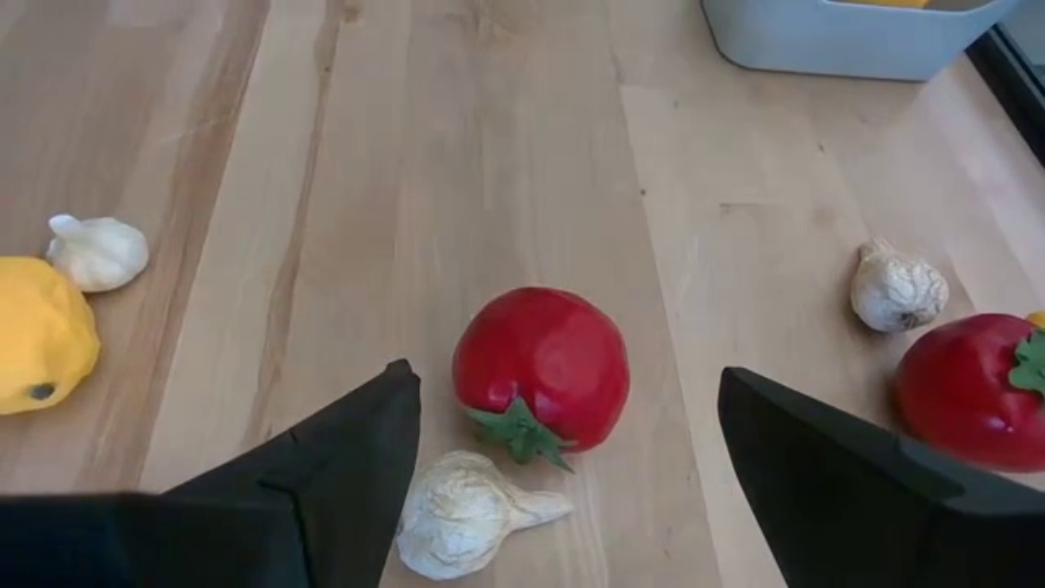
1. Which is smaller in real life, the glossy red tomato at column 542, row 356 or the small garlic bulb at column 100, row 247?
small garlic bulb
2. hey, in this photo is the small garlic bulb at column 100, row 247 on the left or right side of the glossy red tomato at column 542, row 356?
left
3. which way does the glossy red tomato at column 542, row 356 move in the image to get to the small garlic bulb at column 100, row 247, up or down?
up
